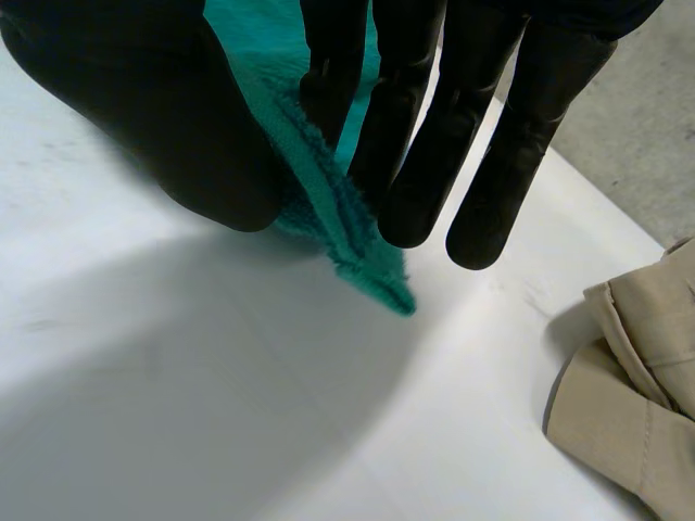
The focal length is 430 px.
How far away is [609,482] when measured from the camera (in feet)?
0.560

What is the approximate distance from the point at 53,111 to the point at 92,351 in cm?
9.8

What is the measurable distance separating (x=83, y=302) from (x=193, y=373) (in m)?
0.035

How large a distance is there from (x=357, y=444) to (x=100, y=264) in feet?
0.301

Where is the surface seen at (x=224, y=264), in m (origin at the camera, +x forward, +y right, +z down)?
(0.145, -0.041, 0.002)

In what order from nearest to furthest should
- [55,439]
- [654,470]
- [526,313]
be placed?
[55,439], [654,470], [526,313]

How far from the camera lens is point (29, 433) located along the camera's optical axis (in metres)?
0.089

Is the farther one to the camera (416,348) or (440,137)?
(416,348)

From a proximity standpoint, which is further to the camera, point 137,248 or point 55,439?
point 137,248

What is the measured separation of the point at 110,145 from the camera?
15.4 cm

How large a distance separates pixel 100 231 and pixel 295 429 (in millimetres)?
83

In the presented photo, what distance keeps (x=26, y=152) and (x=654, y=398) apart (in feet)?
0.802

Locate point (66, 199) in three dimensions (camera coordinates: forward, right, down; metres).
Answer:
(0.131, -0.085, -0.018)

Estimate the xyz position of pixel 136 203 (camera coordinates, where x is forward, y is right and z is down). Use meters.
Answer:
(0.143, -0.070, -0.018)

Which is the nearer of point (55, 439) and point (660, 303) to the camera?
point (55, 439)

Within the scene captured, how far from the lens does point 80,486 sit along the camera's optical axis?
0.288 feet

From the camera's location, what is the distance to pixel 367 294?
6.73 inches

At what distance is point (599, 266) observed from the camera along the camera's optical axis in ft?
1.111

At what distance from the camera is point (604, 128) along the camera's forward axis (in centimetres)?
52.2

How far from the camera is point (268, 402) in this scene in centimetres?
12.1

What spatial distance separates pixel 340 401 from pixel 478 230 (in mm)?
67

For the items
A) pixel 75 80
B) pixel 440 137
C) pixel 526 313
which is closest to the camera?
pixel 75 80

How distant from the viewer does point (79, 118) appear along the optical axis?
0.156 metres
